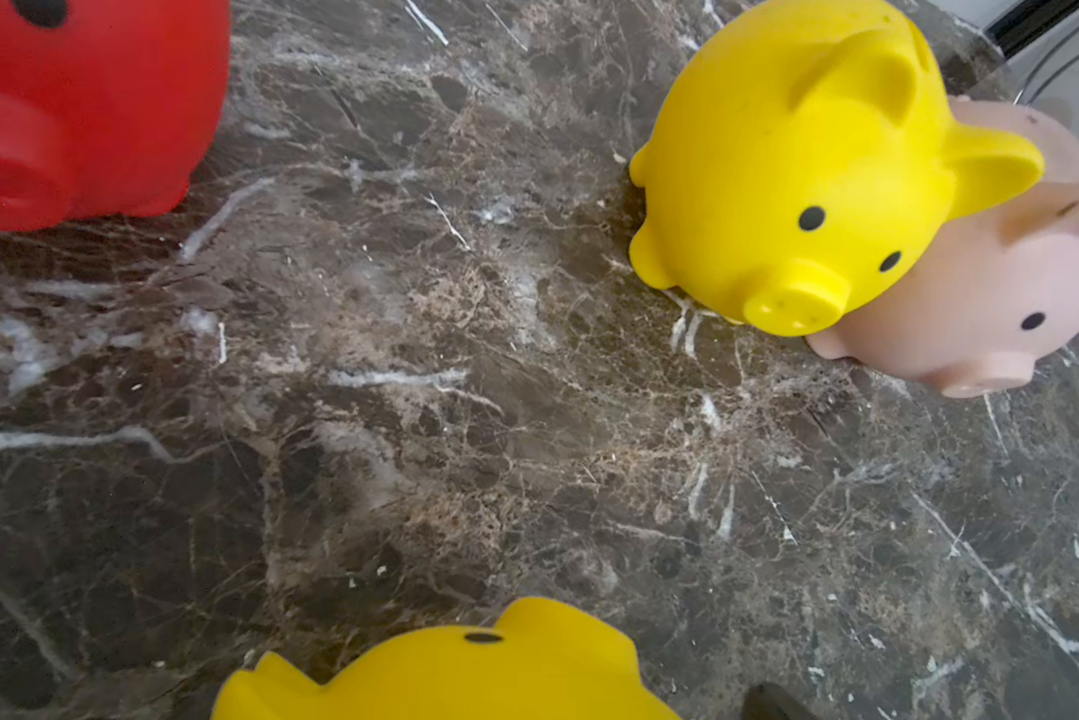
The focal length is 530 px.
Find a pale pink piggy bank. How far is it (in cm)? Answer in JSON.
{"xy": [1018, 273], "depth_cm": 20.0}
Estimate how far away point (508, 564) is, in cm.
17.7
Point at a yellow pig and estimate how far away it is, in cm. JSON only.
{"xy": [806, 167], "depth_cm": 16.7}
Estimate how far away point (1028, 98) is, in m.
0.570
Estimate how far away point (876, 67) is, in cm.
14.9
